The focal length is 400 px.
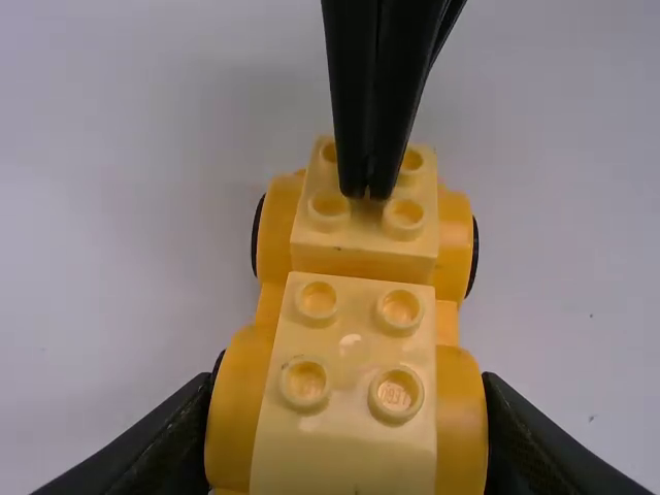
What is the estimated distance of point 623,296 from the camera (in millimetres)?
128

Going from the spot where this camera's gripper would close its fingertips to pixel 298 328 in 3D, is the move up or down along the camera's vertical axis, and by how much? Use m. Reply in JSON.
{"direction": "up", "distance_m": 0.019}

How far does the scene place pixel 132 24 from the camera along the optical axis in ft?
0.67

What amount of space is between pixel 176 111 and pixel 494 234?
0.448 feet

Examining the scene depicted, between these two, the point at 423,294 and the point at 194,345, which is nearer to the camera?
the point at 423,294

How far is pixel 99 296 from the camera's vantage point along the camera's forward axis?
12.3cm

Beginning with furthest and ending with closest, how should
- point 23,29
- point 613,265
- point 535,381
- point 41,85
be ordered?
point 23,29 → point 41,85 → point 613,265 → point 535,381

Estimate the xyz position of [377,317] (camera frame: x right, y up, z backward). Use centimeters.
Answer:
(0.8, -1.3, -7.9)

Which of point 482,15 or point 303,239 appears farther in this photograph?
point 482,15

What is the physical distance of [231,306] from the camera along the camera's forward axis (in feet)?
0.40

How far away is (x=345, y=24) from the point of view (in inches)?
2.41

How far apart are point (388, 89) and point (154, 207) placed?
10.5cm

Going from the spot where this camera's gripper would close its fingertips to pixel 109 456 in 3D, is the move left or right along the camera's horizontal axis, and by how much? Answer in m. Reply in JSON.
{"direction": "left", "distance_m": 0.034}

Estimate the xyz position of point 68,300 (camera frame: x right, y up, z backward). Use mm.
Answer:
(-83, -15, -122)

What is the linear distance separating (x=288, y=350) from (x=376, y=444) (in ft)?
0.07

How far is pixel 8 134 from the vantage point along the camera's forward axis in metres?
0.16

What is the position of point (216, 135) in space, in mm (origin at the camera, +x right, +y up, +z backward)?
(-50, 47, -162)

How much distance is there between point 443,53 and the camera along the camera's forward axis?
19.6 centimetres

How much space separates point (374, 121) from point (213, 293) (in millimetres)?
79

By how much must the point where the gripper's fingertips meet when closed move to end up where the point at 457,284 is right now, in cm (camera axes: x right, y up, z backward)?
(2.9, 2.6, -0.5)

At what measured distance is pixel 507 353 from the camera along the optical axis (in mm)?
117

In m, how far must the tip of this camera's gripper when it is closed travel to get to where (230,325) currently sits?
0.04

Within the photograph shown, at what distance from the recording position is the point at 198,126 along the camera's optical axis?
16.4 cm

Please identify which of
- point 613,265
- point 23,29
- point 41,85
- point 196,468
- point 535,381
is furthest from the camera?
point 23,29

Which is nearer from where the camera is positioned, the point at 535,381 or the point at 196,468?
the point at 196,468

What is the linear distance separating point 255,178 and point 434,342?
98 millimetres

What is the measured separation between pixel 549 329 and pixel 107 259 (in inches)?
5.56
